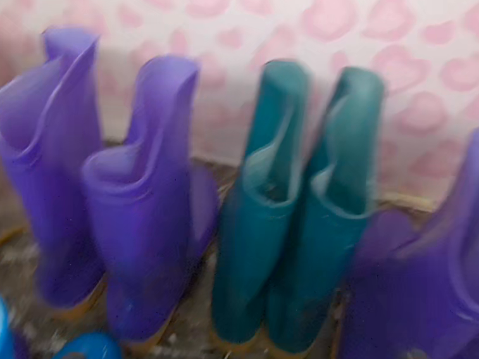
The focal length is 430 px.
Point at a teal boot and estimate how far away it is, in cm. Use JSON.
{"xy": [259, 205], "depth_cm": 27.7}
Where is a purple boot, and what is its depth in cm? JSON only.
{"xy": [432, 284], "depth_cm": 27.9}
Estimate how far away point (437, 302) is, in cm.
27.3
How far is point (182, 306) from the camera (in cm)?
50.4
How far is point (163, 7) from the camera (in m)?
0.58
